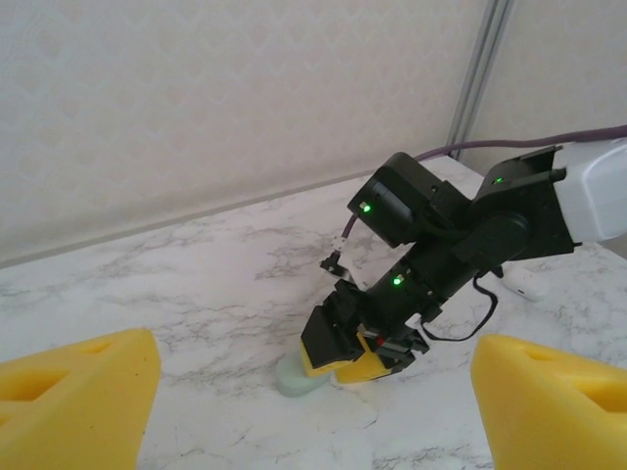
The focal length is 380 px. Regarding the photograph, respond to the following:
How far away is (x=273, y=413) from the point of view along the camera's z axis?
38.0cm

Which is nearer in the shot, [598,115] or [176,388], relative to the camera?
[176,388]

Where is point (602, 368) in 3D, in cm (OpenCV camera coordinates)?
(5.3, 2.4, 6.8)

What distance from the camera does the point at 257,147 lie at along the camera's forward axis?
652 mm

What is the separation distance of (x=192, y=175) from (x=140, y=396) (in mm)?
573

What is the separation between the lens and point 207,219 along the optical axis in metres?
0.624

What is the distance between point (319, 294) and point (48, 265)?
0.374 meters

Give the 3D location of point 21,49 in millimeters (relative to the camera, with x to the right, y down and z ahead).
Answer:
(-322, -205, 419)

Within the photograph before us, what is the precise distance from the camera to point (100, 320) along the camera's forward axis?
0.453 metres

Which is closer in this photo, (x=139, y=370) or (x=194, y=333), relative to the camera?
(x=139, y=370)

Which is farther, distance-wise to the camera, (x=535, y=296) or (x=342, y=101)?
(x=342, y=101)

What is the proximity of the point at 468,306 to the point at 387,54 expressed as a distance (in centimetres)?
45.9

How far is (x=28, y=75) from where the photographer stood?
435mm

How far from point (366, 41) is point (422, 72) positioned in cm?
16.6

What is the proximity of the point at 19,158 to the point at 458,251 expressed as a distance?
52.8 centimetres

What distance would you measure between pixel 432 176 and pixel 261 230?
340 millimetres

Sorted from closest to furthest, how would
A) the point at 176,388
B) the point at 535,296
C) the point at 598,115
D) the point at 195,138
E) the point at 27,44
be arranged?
the point at 176,388
the point at 27,44
the point at 535,296
the point at 195,138
the point at 598,115

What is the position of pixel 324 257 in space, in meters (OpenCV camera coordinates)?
(0.020, 0.034, 0.574)

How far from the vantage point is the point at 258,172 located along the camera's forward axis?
0.686 meters

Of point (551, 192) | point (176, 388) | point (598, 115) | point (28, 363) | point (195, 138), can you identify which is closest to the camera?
point (28, 363)

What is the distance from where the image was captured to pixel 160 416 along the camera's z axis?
0.369m

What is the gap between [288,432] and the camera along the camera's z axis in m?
0.367

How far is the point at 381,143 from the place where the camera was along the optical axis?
808 mm
